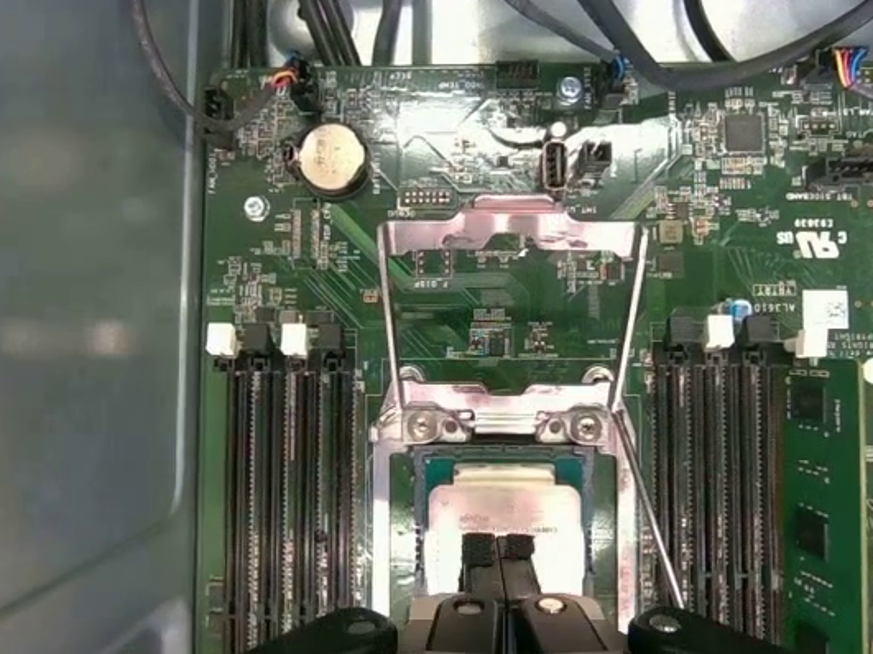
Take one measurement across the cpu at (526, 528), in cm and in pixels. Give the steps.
True span ≈ 4.3 cm
Edge pixels: (426, 527), (582, 529)
Span in the image = √((582 - 426)² + (529 - 527)²) = 156 px
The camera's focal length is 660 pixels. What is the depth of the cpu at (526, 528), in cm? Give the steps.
Depth = focal length · true span / span in the image = 660 · 4.3 / 156 = 18.2 cm
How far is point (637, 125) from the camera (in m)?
0.20
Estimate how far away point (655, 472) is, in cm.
18.7
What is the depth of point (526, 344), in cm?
19.2
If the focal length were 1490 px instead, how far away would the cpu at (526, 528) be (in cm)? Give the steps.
Depth = focal length · true span / span in the image = 1490 · 4.3 / 156 = 41.1 cm
